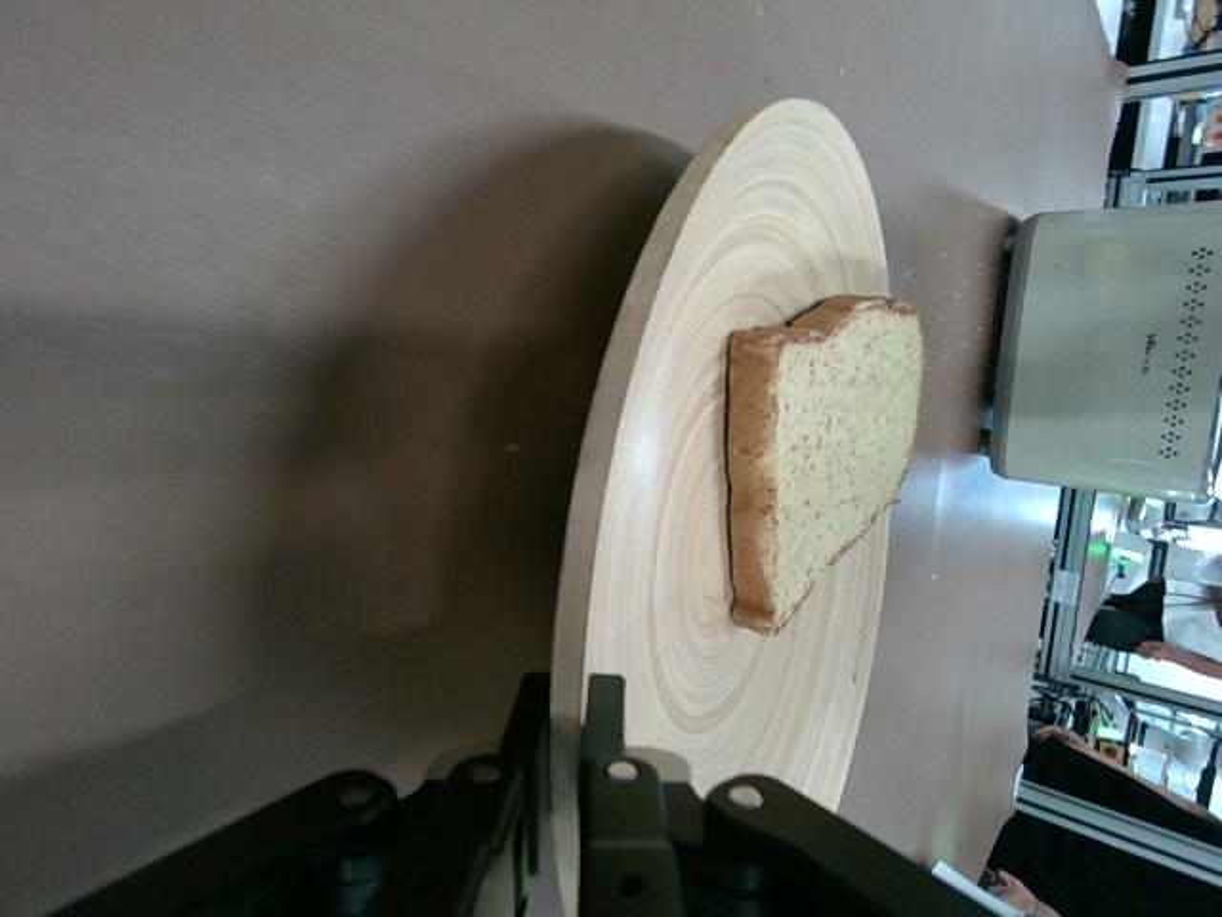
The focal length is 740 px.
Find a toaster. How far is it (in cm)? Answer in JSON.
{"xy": [1108, 354], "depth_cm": 61.3}
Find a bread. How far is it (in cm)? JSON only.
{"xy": [823, 459], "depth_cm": 26.9}
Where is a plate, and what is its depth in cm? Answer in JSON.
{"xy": [671, 574], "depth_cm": 23.0}
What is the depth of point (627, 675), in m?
0.207
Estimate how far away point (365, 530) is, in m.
0.171
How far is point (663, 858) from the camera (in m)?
0.091
